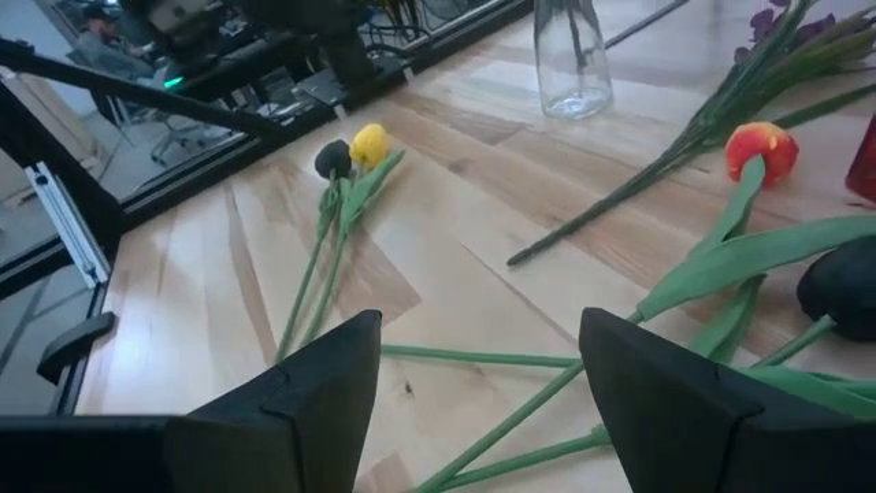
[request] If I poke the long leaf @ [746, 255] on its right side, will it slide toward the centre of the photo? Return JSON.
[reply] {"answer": "yes"}
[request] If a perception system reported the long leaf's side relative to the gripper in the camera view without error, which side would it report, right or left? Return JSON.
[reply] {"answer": "right"}
